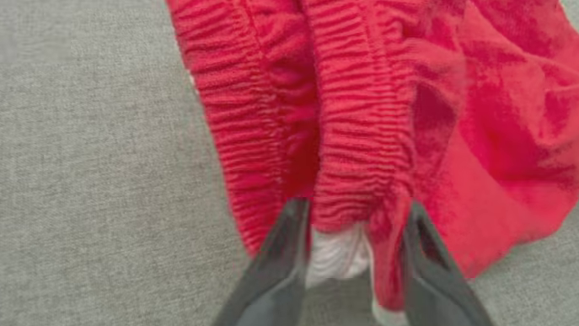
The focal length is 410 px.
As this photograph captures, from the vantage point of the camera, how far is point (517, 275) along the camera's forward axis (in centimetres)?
15.5

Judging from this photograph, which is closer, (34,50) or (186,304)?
(186,304)

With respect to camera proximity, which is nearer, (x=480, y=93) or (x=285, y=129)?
(x=285, y=129)

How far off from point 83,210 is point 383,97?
0.118 metres

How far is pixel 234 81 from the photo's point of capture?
10.1cm

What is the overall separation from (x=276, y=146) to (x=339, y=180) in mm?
20

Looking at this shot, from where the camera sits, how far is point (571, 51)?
0.177 meters

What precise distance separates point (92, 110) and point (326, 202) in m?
0.130

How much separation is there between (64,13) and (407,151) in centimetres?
20.7

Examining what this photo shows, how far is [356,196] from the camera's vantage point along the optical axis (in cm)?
9.5

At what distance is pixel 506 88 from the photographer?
0.143m

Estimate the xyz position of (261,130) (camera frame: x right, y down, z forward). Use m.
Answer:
(-0.007, -0.008, 0.104)

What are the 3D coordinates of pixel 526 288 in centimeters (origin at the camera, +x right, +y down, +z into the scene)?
(9.5, 5.1, 15.2)

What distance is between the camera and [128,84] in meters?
0.195

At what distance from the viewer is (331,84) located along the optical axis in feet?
0.308

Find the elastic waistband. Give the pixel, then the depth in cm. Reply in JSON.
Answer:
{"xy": [357, 111], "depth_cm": 9.3}

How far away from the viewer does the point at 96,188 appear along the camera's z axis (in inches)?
6.34

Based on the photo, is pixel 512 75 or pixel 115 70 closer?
pixel 512 75
